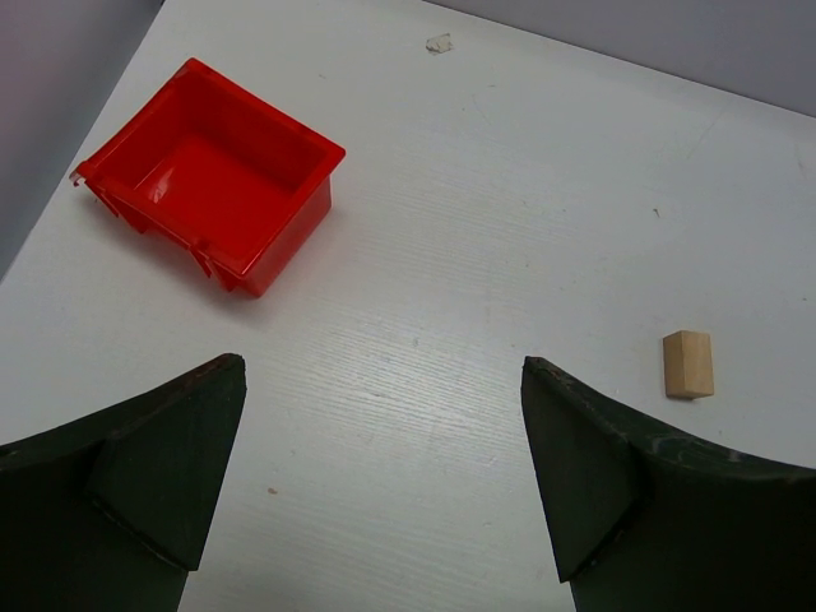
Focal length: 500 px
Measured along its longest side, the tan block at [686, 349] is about 5.3cm.
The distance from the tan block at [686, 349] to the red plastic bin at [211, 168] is 41.9cm.
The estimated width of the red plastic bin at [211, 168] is 16.3cm.
